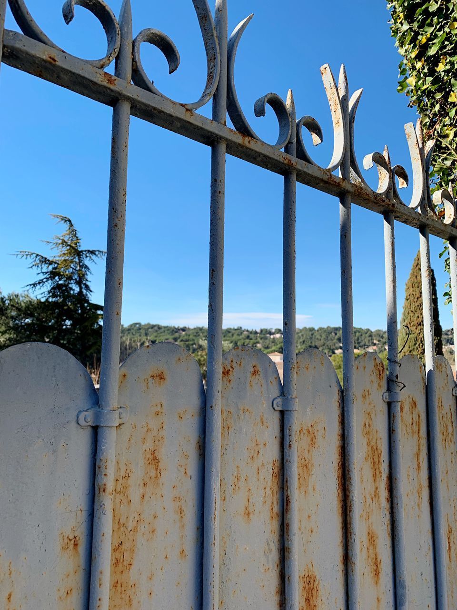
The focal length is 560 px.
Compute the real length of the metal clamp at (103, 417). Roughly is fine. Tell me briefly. About 62 millimeters.
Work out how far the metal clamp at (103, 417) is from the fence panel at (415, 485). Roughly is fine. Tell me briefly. About 691 millimeters, straight-line.
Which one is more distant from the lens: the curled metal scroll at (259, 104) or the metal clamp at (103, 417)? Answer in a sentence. I'd go with the curled metal scroll.
